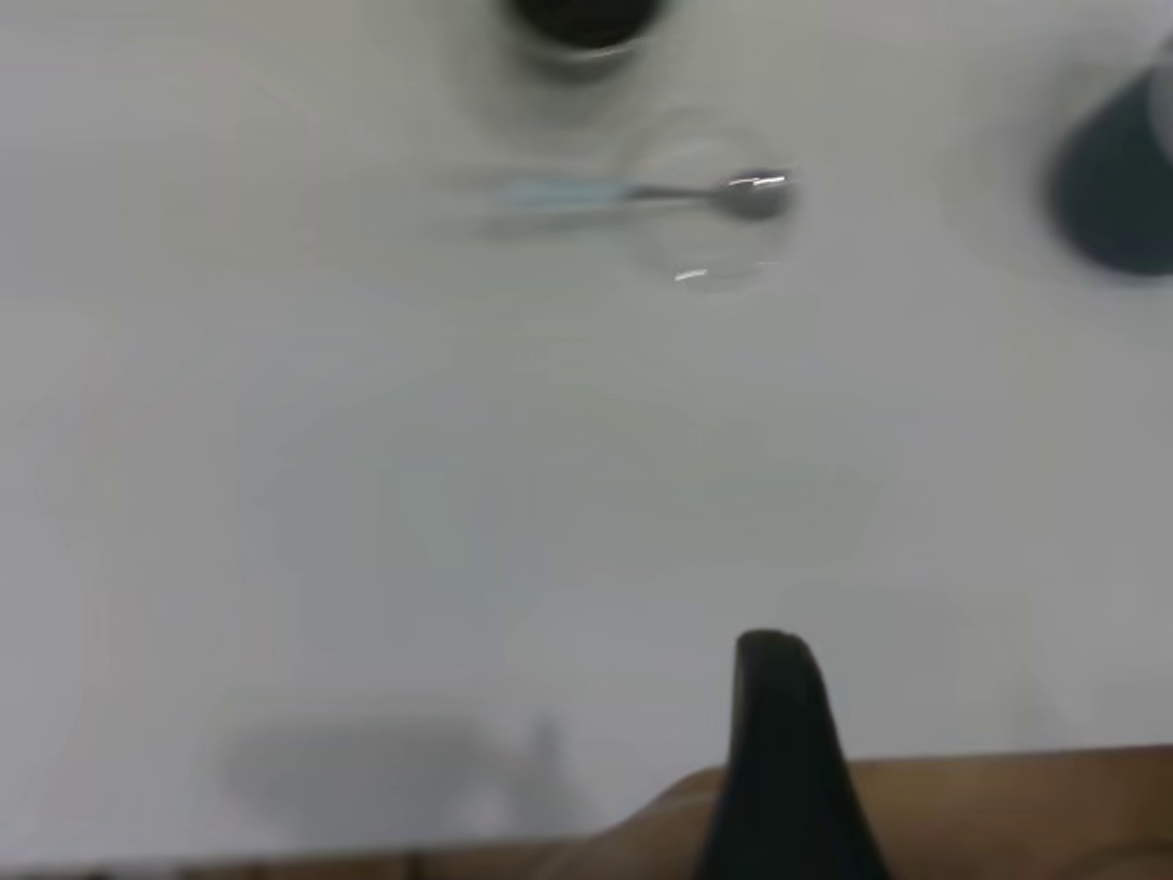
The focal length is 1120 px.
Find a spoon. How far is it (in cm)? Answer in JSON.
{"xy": [756, 193], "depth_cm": 54.6}
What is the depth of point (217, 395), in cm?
49.2
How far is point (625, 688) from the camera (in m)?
0.485
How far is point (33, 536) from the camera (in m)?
0.469
